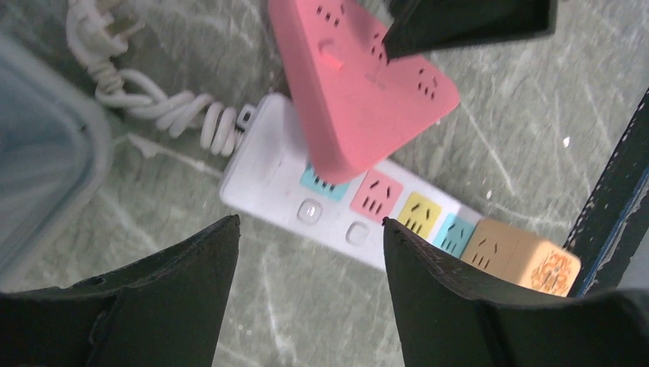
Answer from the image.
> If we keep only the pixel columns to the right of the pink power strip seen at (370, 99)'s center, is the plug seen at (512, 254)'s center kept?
yes
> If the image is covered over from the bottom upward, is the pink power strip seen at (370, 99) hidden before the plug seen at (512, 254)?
no
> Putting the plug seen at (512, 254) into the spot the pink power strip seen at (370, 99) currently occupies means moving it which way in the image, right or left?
left
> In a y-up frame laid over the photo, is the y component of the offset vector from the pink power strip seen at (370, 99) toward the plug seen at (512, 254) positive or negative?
negative
